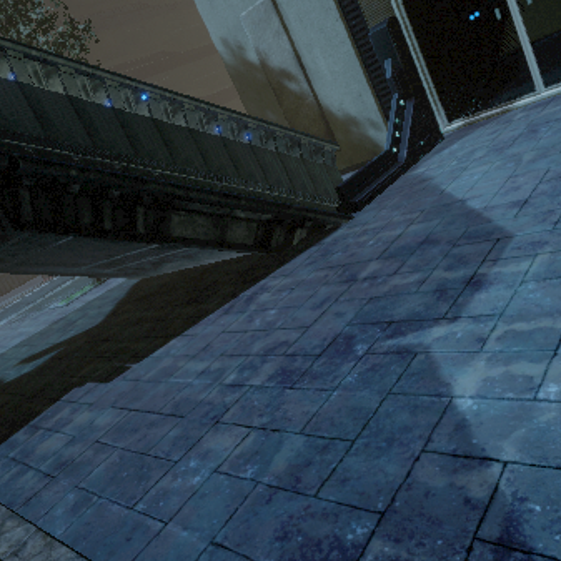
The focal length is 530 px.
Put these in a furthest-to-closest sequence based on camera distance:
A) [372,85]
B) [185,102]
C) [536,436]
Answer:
[372,85] → [185,102] → [536,436]

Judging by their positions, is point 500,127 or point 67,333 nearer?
point 500,127

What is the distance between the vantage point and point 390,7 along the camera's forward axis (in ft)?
31.0

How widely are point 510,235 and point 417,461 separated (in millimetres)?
2629

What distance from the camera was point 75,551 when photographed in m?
3.23

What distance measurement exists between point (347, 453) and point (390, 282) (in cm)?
219

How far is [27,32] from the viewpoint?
997cm

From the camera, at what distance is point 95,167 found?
5247mm

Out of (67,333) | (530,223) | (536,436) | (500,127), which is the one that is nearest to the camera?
(536,436)

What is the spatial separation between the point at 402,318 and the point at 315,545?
2.01 meters

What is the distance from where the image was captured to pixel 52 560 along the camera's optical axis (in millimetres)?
3269

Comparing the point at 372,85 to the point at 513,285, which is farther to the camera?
the point at 372,85

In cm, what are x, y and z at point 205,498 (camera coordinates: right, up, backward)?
(-45, -126, -312)

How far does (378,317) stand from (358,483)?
179 centimetres

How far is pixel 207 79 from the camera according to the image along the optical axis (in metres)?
32.4

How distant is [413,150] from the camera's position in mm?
8849

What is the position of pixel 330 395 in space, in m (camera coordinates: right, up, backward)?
(0.32, -0.75, -3.54)

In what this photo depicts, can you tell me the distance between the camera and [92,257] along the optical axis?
775cm

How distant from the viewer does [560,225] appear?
434cm

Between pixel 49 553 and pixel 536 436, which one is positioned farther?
pixel 49 553

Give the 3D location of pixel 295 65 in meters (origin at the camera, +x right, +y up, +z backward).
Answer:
(0.28, 4.51, -11.07)

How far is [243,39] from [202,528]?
1090 cm

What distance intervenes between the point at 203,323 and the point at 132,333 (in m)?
1.53
